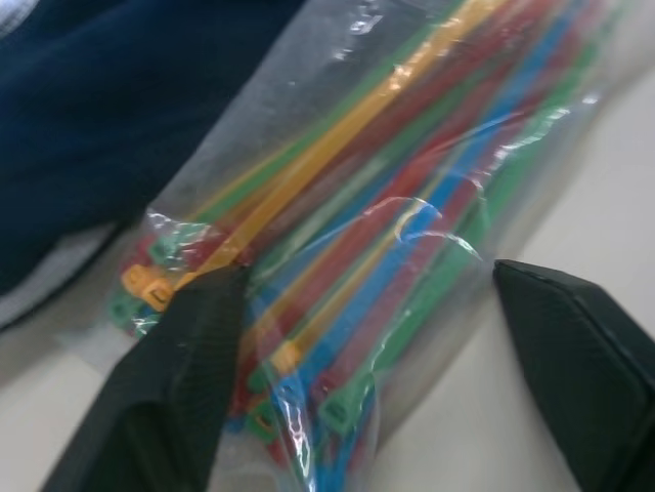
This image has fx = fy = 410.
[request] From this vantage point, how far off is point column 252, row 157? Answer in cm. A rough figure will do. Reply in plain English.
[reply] Point column 252, row 157 appears at a camera distance of 10 cm.
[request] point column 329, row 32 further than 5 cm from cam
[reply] yes
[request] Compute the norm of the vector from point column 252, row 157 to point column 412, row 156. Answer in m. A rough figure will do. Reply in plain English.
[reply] Going straight from point column 252, row 157 to point column 412, row 156 covers 0.04 m.
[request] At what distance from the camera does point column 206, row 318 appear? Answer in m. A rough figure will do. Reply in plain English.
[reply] In this image, the depth of point column 206, row 318 is roughly 0.07 m.
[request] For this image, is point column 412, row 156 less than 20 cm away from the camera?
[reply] yes
